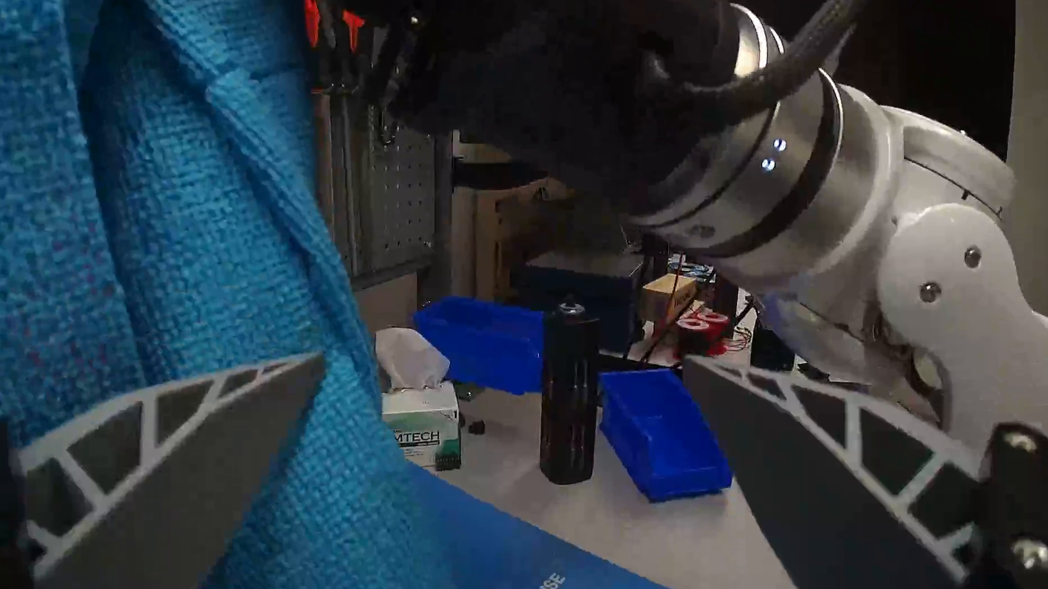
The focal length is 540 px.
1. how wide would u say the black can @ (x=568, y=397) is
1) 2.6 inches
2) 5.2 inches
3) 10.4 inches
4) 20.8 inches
1) 2.6 inches
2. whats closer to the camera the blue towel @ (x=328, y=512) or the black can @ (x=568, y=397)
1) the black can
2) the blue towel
2) the blue towel
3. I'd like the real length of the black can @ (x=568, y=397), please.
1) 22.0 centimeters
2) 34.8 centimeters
1) 22.0 centimeters
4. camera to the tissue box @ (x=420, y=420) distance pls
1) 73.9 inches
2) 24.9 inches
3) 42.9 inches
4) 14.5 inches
2) 24.9 inches
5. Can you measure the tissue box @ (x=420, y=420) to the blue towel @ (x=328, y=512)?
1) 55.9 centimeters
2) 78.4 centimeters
1) 55.9 centimeters
